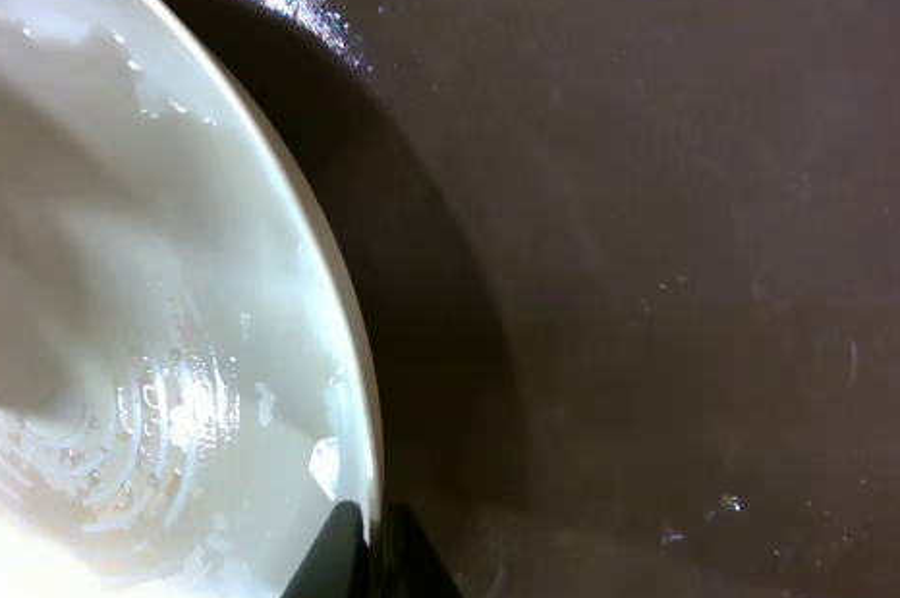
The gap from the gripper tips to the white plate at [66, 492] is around 3.2 inches.
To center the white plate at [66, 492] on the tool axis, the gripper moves 2.7 inches left and 1.0 inches down.
